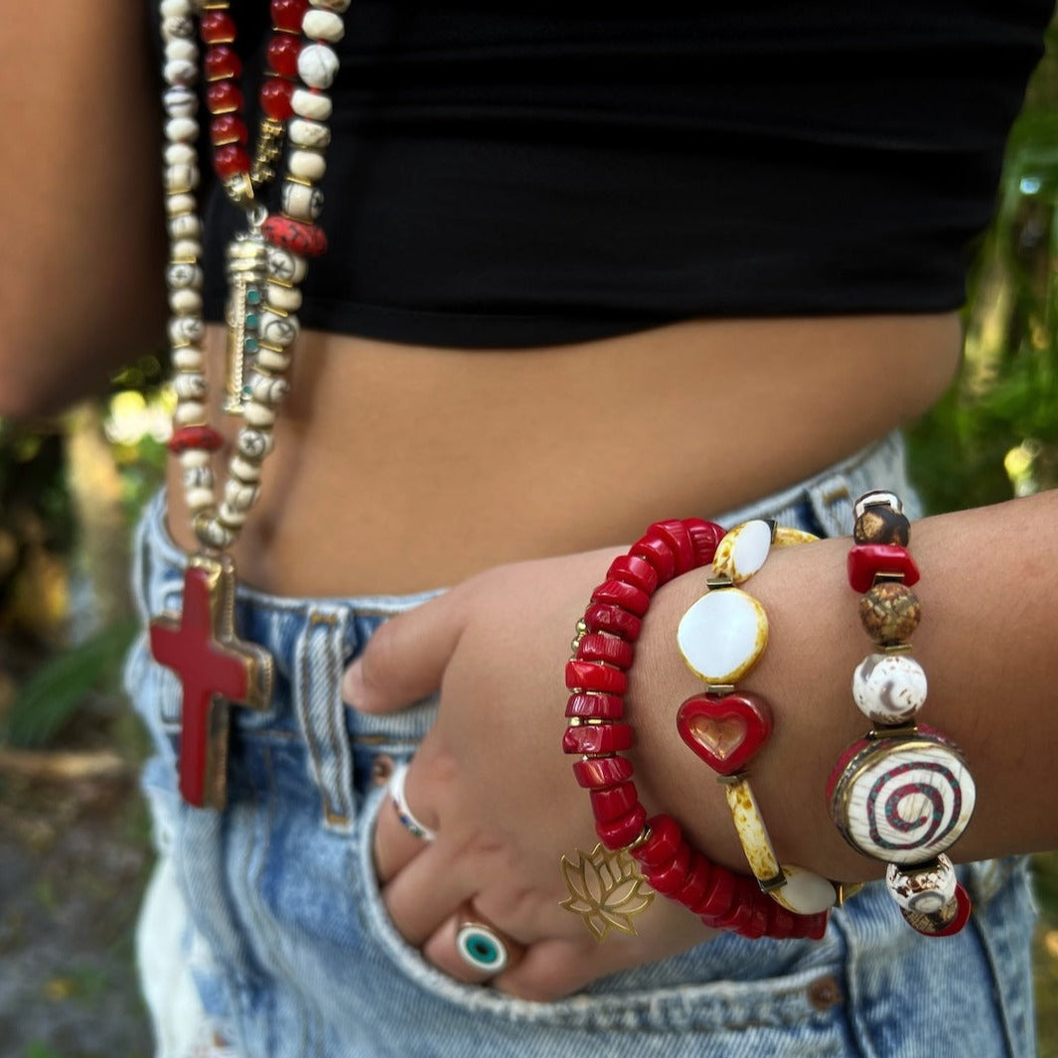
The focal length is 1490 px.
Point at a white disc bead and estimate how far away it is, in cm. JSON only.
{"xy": [722, 635], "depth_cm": 25.0}
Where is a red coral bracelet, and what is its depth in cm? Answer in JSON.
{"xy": [614, 734], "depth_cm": 26.1}
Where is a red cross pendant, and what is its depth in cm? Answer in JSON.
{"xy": [210, 676], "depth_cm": 32.5}
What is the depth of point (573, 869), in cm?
27.2
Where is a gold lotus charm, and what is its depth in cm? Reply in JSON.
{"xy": [605, 890], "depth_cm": 27.0}
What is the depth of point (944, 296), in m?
0.325
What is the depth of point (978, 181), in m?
0.324
